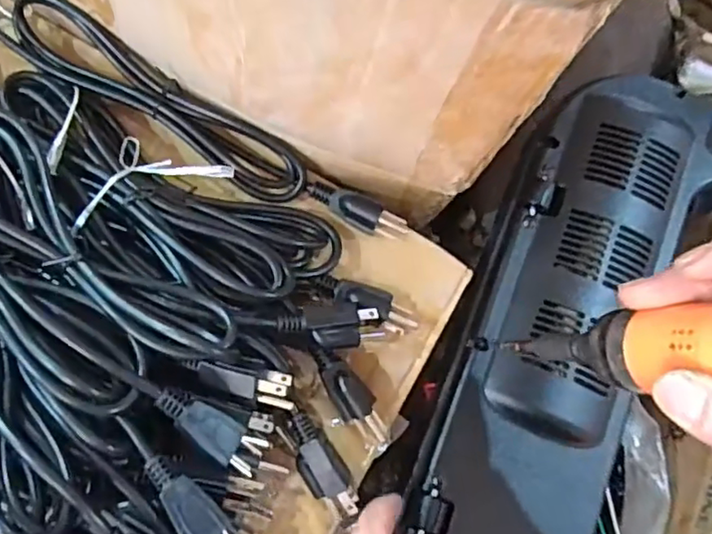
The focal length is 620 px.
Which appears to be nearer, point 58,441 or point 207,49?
point 58,441

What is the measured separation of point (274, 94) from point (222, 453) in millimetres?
204

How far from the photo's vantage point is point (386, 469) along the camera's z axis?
468mm

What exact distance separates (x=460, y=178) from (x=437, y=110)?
0.237 feet

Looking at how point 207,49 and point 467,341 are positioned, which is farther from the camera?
point 467,341

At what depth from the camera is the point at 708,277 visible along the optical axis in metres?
0.270

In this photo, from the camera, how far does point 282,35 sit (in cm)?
29.9

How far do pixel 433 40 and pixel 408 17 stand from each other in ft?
0.053

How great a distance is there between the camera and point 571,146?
0.482 metres

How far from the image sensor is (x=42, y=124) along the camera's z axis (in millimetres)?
389

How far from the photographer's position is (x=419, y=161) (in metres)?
0.383

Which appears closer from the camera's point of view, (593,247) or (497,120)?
(497,120)

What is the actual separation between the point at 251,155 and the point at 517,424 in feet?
0.835

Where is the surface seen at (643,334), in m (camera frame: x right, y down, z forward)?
(0.122, 0.029, 0.295)

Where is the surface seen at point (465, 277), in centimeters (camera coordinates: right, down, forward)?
(7.0, 0.6, 43.1)

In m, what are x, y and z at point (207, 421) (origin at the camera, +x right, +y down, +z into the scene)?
(-0.080, 0.082, 0.325)

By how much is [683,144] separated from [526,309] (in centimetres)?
17.7

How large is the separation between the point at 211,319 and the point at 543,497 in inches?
9.90

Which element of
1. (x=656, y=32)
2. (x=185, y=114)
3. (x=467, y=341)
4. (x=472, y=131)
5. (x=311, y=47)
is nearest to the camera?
(x=311, y=47)

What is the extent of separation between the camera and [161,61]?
38.9 centimetres

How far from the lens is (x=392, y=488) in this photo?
0.462 m

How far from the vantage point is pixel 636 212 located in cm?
47.5

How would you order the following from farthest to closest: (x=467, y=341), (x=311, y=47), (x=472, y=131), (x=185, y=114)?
(x=467, y=341)
(x=185, y=114)
(x=472, y=131)
(x=311, y=47)
